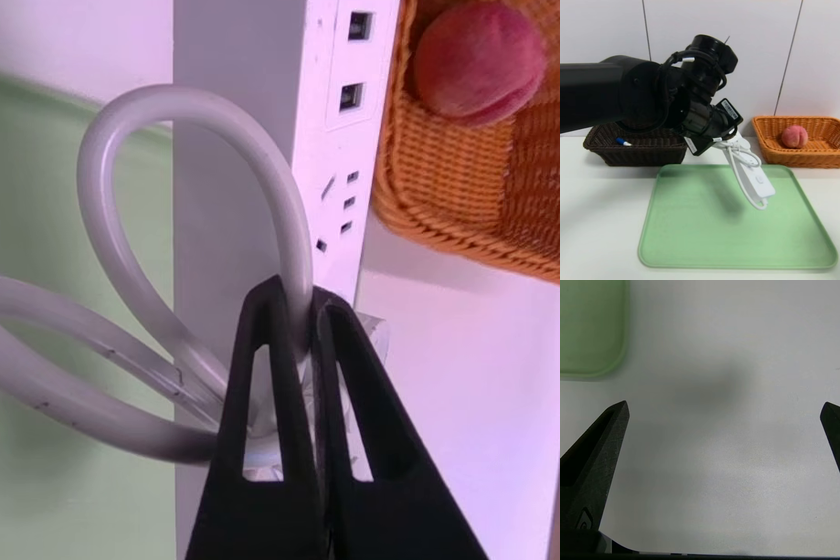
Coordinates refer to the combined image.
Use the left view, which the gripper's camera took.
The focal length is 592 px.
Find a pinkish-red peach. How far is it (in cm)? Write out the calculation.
Position in the image: (479, 61)
Endpoints: (422, 35), (536, 92)
Apparent size = √((536 − 422)² + (92 − 35)²) = 127 px
Actual size ≈ 7.8 cm
Distance = focal length × actual size ÷ apparent size = 592 × 7.8 ÷ 127 = 36.4 cm
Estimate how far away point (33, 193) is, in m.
0.250
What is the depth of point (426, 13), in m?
0.383
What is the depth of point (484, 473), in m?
0.538
